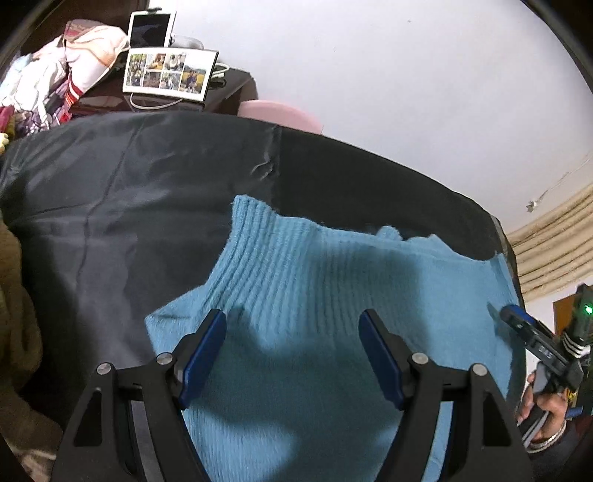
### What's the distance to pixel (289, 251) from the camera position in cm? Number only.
14.3

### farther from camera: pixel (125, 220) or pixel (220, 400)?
pixel (125, 220)

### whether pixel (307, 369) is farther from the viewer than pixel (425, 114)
no

